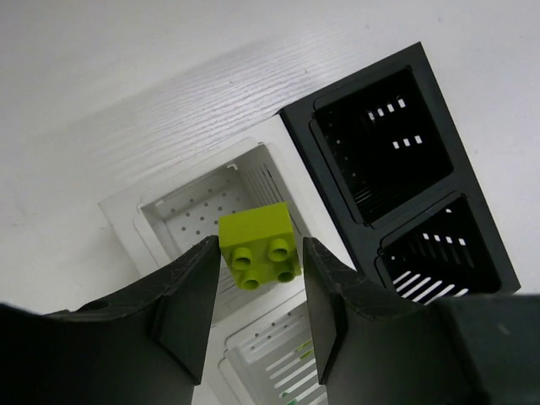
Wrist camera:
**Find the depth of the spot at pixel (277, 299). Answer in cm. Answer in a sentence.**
It's about 18.7 centimetres away.

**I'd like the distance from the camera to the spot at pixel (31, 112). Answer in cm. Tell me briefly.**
Looks like 26.5 centimetres.

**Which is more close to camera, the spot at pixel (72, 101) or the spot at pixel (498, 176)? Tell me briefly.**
the spot at pixel (72, 101)

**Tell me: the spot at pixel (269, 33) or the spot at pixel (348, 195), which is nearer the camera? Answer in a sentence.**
The spot at pixel (348, 195) is closest.

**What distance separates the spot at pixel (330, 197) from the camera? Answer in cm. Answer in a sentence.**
It's about 19.5 centimetres away.

